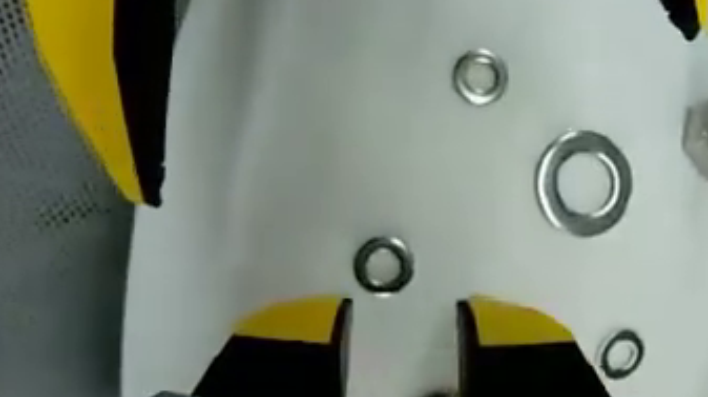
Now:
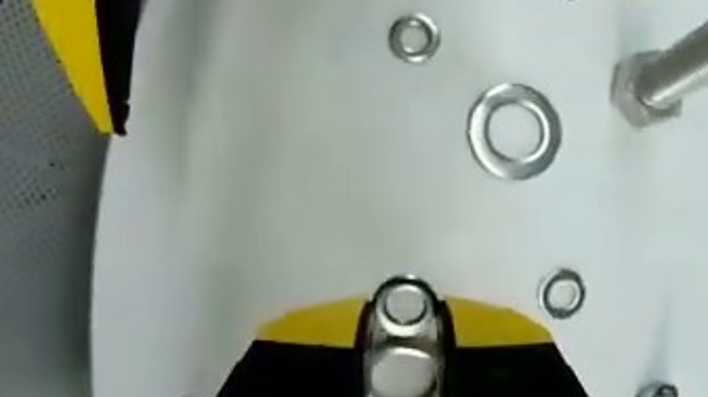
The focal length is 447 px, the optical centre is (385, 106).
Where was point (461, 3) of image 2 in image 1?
[531, 38]
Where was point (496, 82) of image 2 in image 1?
[567, 129]
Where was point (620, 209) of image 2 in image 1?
[684, 264]
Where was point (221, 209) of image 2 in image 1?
[264, 256]
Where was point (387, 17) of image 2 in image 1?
[451, 53]
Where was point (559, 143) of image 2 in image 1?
[629, 197]
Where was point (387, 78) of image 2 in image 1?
[451, 120]
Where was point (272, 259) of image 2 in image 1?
hidden
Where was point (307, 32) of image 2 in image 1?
[364, 66]
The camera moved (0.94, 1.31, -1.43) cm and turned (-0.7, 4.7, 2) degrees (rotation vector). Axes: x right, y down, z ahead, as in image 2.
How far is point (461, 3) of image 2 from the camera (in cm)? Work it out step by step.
In image 1: (531, 38)
Lens distortion: too large to triangulate
Depth by eye ≈ 17.4 cm
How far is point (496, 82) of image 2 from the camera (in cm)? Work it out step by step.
In image 1: (567, 129)
Lens distortion: too large to triangulate
Depth by eye ≈ 16.6 cm
